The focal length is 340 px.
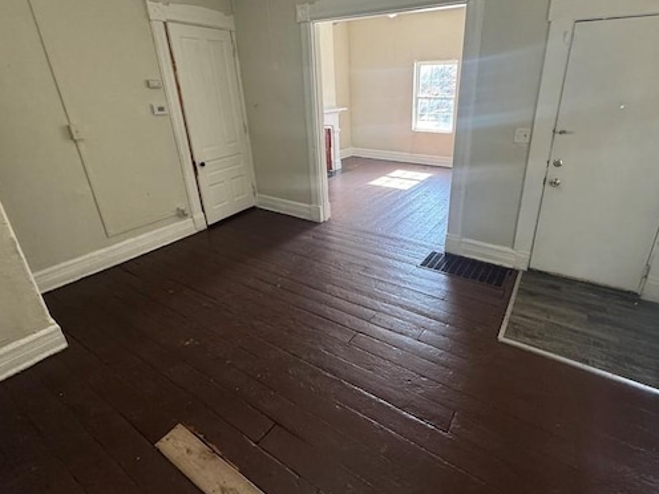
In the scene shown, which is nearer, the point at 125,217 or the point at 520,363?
the point at 520,363

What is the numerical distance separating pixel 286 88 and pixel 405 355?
2990mm

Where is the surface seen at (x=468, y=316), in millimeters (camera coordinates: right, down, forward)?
(997, 489, 2355)

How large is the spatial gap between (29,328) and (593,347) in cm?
343

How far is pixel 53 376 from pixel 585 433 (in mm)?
2863

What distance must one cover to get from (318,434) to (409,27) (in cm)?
689

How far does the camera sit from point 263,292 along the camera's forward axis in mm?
2812

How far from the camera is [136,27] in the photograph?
119 inches

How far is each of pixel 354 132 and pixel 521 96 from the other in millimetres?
5444

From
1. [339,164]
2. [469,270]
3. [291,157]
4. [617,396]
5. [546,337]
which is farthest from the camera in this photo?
[339,164]

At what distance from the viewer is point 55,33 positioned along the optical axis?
104 inches

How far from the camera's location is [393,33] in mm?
6245

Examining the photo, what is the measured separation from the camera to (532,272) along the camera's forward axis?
277cm

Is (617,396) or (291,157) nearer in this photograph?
(617,396)

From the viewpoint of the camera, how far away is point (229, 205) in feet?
14.0

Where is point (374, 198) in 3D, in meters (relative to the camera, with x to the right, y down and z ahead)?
(0.67, -0.73, 4.86)

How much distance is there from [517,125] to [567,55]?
55 centimetres

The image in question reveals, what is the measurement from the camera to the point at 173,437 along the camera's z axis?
5.84ft

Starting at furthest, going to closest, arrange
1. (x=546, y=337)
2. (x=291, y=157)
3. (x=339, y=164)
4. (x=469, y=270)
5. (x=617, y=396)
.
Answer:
1. (x=339, y=164)
2. (x=291, y=157)
3. (x=469, y=270)
4. (x=546, y=337)
5. (x=617, y=396)

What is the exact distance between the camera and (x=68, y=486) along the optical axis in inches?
64.3

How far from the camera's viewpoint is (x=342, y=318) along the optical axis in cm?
245

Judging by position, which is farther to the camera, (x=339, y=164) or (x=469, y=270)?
(x=339, y=164)

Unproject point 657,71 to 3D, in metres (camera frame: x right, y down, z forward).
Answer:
(2.09, -1.12, 1.86)
